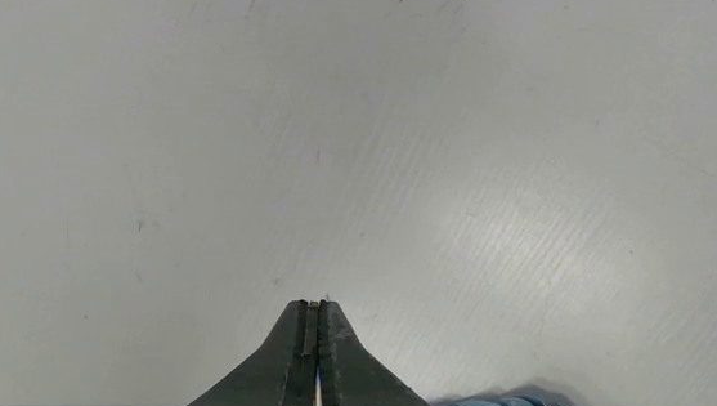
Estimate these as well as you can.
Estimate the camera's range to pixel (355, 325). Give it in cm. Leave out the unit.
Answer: 36.5
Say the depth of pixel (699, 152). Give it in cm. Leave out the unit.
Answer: 32.2
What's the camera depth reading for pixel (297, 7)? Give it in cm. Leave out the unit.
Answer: 33.4
